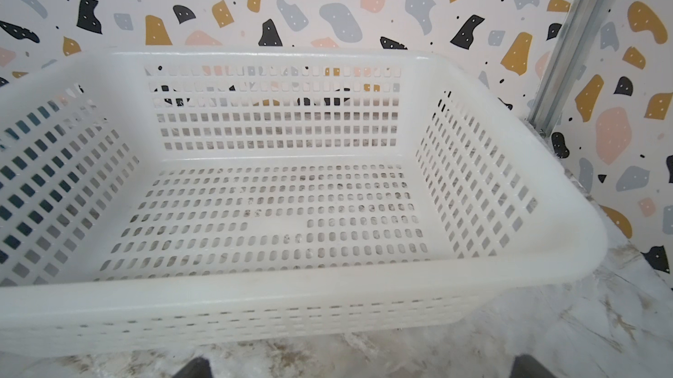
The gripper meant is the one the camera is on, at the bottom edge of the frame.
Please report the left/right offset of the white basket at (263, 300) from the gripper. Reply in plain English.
About 3.6 cm to the left.
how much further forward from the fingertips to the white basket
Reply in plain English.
Roughly 1.9 cm ahead of the tips.
